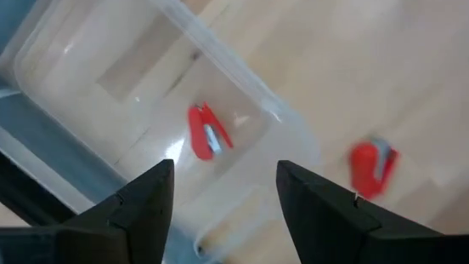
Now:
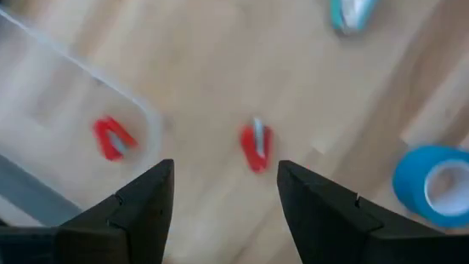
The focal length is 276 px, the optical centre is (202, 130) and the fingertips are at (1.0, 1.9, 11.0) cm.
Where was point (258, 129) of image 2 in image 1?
[381, 149]
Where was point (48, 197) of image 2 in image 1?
[113, 182]
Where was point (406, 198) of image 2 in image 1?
out of view
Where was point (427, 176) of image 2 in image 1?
out of view
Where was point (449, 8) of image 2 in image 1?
out of view
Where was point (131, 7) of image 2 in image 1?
out of view
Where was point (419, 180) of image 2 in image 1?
out of view
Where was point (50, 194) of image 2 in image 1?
[115, 180]
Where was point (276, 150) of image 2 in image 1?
[396, 175]
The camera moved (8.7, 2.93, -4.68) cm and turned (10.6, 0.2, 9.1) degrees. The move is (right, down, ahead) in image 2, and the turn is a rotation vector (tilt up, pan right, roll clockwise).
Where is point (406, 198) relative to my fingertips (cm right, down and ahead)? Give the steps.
In image 1: out of view, so can't triangulate
Depth by eye ≈ 22.8 cm
Right of the camera ≈ 17.1 cm
Down from the camera ≈ 5.7 cm
Offset = (right, down, depth) - fingertips = (17.1, 5.7, 22.8) - (1.0, 1.9, 11.0) = (16.1, 3.8, 11.8) cm
Between the fingers? no
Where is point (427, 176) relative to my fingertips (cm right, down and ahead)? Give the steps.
In image 1: out of view, so can't triangulate
Depth by eye ≈ 21.5 cm
Right of the camera ≈ 17.8 cm
Down from the camera ≈ 3.7 cm
Offset = (right, down, depth) - fingertips = (17.8, 3.7, 21.5) - (1.0, 1.9, 11.0) = (16.8, 1.8, 10.5) cm
Between the fingers? no
